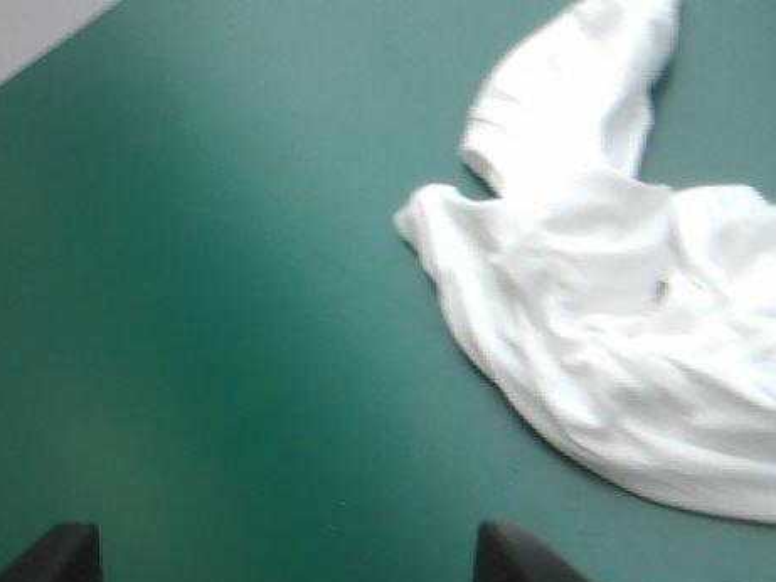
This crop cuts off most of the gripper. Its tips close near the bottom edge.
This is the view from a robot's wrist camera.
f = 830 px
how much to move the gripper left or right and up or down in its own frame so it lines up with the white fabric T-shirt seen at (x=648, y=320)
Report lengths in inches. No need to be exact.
7 in right, then 2 in down

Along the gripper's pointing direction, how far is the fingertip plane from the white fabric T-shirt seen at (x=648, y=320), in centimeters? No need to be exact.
29 cm

